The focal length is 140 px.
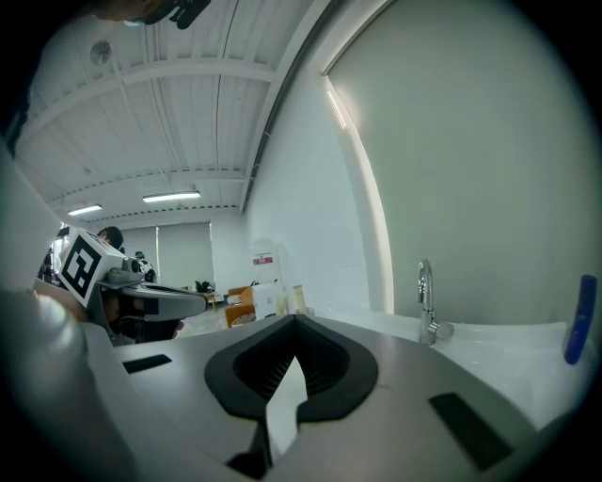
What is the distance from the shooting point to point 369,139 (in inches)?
24.45

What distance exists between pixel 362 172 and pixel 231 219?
402.1 centimetres

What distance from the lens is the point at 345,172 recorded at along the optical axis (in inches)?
23.75

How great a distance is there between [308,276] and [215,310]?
3.18 meters

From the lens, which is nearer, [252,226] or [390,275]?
[390,275]

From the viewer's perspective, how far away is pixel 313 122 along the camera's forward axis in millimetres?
771

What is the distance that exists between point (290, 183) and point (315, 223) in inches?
20.16

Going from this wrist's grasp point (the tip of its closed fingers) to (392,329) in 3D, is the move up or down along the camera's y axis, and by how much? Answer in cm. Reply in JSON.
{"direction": "down", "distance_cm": 23.9}

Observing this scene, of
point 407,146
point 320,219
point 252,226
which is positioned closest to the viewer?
point 407,146

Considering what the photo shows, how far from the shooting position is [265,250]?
138.3 centimetres

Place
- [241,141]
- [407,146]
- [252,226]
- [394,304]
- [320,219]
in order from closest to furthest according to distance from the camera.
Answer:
1. [407,146]
2. [394,304]
3. [320,219]
4. [241,141]
5. [252,226]

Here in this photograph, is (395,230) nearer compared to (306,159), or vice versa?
(395,230)

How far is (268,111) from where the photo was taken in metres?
1.16

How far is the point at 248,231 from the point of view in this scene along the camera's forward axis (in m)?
3.42

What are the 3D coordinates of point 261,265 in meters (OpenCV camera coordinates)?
(-0.372, 0.213, 1.354)

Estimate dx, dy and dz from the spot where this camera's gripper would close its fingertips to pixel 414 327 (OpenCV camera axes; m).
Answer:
(0.363, 0.209, 0.228)

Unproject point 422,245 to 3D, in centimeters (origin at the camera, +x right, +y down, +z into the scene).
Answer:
(48.5, 0.8, 46.1)

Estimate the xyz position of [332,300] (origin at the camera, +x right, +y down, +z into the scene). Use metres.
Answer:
(0.183, 0.325, 0.762)

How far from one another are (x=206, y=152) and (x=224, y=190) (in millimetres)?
1312

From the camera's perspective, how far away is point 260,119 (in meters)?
1.24

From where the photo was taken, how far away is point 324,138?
2.333 feet

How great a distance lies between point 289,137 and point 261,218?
52.08 inches

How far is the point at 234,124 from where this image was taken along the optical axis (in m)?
1.42

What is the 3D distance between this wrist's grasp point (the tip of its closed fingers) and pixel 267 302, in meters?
1.31

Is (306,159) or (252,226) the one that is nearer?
(306,159)

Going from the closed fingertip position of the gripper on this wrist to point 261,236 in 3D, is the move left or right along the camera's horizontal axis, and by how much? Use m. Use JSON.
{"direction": "left", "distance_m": 0.594}

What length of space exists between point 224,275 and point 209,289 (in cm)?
55.5
